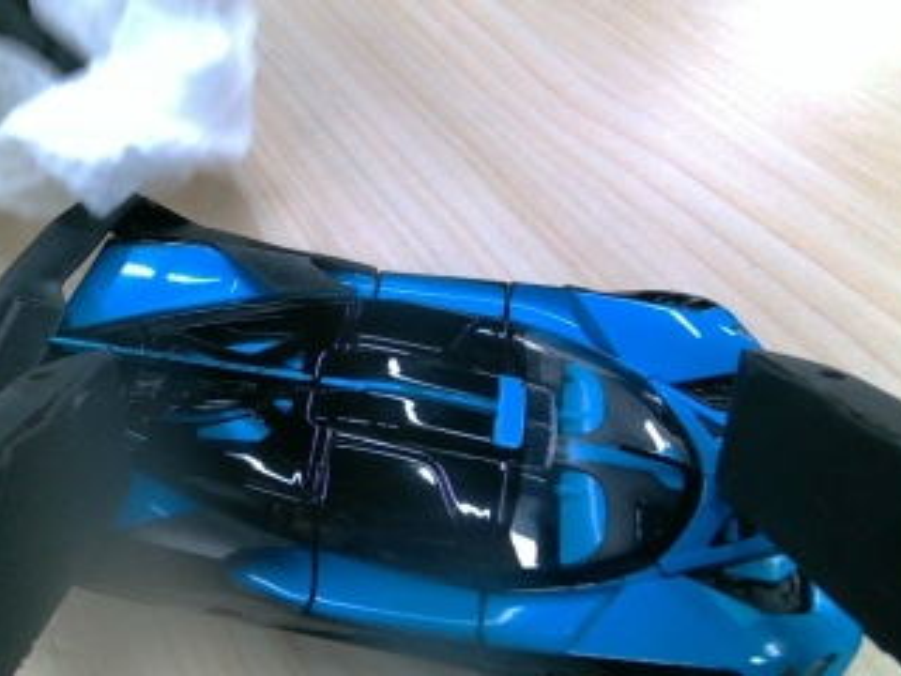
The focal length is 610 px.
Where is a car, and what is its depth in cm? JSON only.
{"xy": [420, 443], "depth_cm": 8.8}
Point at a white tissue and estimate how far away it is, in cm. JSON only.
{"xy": [32, 139], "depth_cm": 11.0}
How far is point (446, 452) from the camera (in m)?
0.088
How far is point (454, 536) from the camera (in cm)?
8.7
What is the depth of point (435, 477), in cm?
8.7
